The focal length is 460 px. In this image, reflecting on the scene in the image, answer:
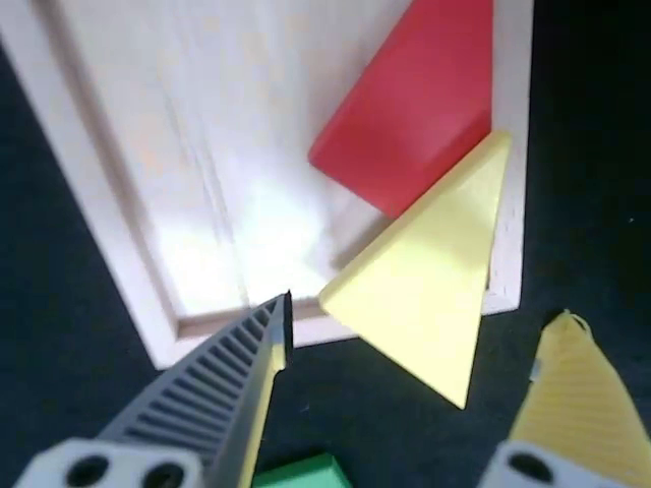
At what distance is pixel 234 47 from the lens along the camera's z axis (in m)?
0.12

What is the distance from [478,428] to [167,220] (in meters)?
0.14

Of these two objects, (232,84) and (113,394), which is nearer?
(232,84)

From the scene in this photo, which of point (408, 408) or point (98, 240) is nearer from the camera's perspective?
point (98, 240)

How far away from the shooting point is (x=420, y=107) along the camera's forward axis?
117 mm

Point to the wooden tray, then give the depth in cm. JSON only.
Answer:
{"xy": [123, 203], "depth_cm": 13.1}

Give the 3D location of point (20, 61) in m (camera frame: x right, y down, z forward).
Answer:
(-0.070, -0.043, 0.111)

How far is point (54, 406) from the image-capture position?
6.81 inches

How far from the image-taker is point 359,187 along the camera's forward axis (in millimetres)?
128

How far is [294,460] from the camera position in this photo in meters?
0.19

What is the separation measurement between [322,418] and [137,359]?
0.07m

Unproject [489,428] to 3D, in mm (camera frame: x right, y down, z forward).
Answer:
(67, 73, 179)

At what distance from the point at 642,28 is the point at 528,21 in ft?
0.11

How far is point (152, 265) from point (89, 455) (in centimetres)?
7.7

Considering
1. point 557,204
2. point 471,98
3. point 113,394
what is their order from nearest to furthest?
point 471,98 < point 557,204 < point 113,394

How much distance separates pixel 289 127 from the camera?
0.408 ft

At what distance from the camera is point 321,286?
0.482ft

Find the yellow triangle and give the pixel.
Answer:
(432,268)

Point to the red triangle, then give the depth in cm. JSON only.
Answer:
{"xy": [417, 113], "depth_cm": 11.8}

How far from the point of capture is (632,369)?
0.17m
